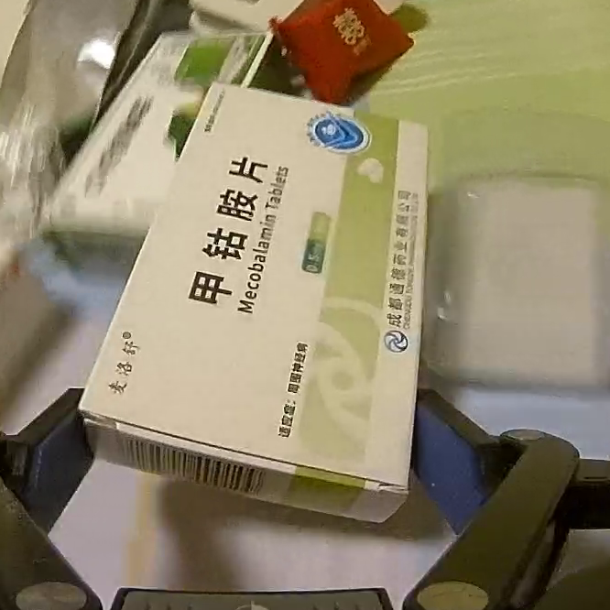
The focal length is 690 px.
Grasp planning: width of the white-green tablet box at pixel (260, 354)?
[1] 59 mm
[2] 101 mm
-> 1
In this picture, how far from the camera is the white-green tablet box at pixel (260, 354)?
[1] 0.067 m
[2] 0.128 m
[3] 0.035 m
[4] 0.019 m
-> 2
